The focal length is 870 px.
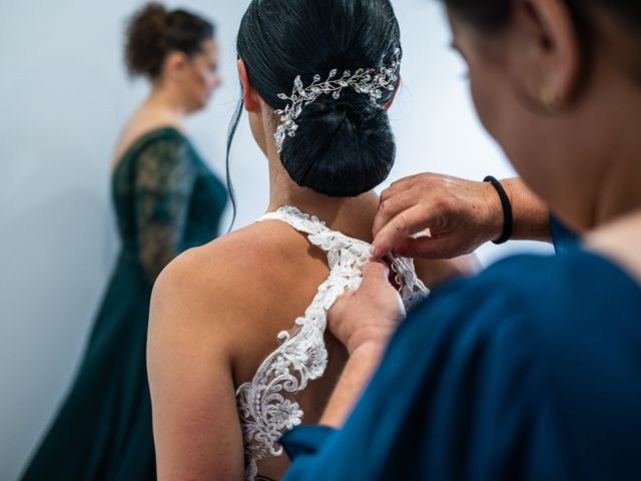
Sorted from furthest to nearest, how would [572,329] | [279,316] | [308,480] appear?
[279,316] > [308,480] > [572,329]

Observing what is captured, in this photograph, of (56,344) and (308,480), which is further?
(56,344)

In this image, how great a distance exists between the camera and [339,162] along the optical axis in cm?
99

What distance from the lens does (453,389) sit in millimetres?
442

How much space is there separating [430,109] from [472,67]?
7.90 ft

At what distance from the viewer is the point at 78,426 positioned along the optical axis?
2.58m

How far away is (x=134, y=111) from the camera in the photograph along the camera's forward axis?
326 cm

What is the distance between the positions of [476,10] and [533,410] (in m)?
0.23

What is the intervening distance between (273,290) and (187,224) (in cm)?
207

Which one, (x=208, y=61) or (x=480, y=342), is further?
(x=208, y=61)

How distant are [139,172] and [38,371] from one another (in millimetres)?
814

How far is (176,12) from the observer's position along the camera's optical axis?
10.5 feet

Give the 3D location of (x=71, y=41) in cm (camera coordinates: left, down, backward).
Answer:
(89, -71, -312)

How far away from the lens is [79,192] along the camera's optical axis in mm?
3156

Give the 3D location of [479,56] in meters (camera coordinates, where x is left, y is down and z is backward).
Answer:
(-0.10, -0.11, -0.52)

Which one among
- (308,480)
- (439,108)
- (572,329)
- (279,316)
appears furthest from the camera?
(439,108)

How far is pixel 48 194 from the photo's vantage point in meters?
3.09

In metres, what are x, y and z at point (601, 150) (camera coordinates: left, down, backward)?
(-0.15, -0.05, -0.47)

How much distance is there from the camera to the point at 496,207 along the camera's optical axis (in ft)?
3.58

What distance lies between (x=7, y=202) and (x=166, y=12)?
903mm

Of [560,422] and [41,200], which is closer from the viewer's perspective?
[560,422]

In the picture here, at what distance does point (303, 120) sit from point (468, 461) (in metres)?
0.61

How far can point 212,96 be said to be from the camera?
3.40 metres
